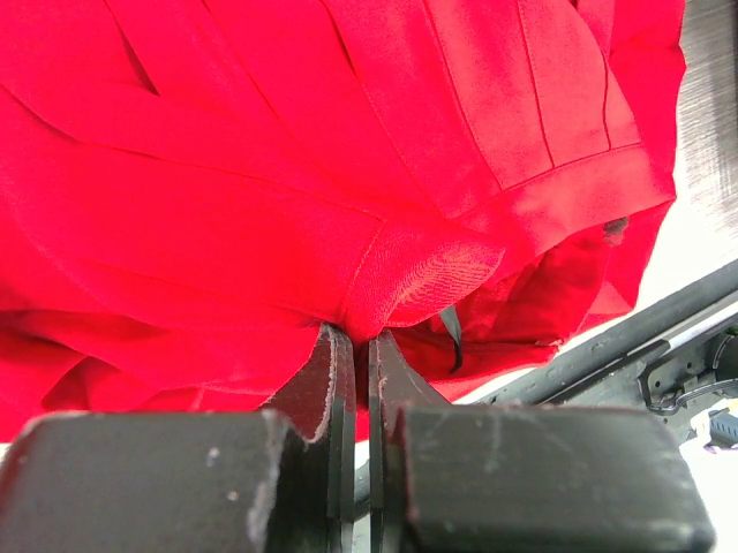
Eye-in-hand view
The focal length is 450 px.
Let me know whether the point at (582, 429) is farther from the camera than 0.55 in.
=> Yes.
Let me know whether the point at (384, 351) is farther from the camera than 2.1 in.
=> Yes.
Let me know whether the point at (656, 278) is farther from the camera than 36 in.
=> No.
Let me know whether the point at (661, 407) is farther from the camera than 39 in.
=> No.
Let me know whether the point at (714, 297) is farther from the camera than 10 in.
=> Yes.
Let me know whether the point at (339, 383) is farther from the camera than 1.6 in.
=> Yes.
